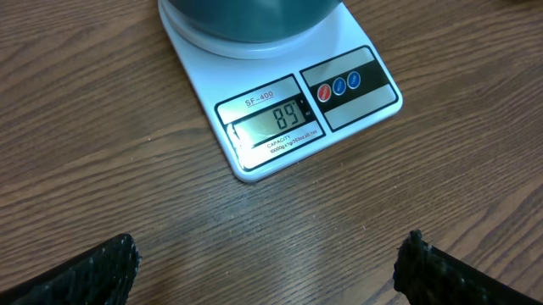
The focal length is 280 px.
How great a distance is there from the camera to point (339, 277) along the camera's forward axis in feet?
0.626

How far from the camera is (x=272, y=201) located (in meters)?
0.204

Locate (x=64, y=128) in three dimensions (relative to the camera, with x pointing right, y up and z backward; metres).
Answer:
(-0.158, 0.019, -0.207)

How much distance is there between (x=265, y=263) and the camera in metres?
0.190

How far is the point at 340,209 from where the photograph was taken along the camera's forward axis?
8.12 inches

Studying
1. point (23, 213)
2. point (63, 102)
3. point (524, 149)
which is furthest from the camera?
point (524, 149)

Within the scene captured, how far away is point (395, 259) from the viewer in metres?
0.198

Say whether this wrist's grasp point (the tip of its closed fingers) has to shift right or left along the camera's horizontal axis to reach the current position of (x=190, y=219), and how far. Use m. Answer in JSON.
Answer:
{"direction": "left", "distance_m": 0.057}

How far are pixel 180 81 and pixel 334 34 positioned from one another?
0.135 meters

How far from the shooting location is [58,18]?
238 millimetres

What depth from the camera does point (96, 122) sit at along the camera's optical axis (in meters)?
0.210

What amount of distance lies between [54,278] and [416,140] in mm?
243

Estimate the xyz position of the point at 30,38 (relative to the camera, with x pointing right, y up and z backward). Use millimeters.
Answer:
(-203, 96, -229)

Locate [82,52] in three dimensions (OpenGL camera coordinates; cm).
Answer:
(-16.0, 8.5, -22.9)

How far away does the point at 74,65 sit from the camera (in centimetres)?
22.4

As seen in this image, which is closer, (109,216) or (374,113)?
(109,216)

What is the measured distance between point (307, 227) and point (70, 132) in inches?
7.52

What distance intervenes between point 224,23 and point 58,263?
18.8 centimetres

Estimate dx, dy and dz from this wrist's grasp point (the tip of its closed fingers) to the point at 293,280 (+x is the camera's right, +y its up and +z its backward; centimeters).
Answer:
(1.5, -5.3, -9.3)

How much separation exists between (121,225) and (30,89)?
0.441 feet

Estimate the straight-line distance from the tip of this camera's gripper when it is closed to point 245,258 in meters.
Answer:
0.104

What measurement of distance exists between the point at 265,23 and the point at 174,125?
105 mm

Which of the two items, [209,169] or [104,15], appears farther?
[104,15]

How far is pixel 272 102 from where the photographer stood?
0.681 ft

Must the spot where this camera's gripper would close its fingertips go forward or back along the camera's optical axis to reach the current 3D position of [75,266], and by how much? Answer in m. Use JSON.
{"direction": "back", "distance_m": 0.027}

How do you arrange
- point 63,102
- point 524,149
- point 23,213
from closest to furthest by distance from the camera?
point 23,213
point 63,102
point 524,149

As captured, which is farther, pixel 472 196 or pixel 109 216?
pixel 472 196
